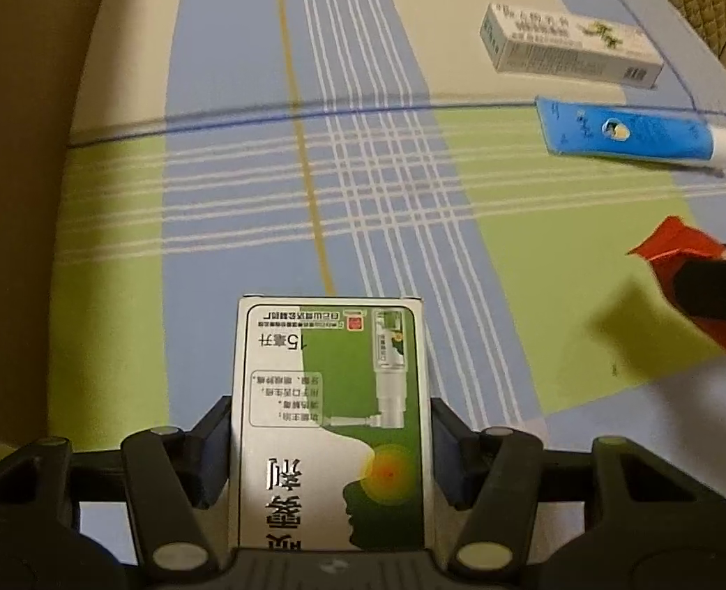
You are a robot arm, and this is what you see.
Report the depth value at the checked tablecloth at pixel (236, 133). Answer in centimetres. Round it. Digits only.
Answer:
25
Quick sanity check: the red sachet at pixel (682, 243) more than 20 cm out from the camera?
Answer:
No
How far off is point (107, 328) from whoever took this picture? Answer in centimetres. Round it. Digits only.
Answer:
20
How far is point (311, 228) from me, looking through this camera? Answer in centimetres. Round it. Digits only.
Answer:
23
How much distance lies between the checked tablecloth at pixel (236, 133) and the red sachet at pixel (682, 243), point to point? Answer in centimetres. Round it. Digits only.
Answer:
21
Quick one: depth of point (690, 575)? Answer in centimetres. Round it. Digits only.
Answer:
5
